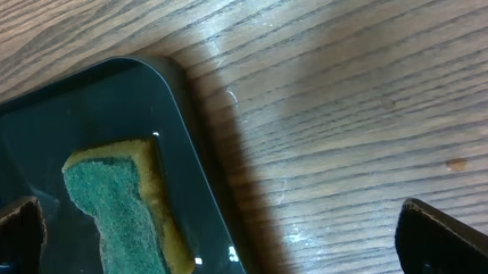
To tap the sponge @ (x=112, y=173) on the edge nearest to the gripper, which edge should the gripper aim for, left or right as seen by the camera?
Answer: right
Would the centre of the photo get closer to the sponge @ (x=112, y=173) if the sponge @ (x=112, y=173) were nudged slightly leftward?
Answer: no
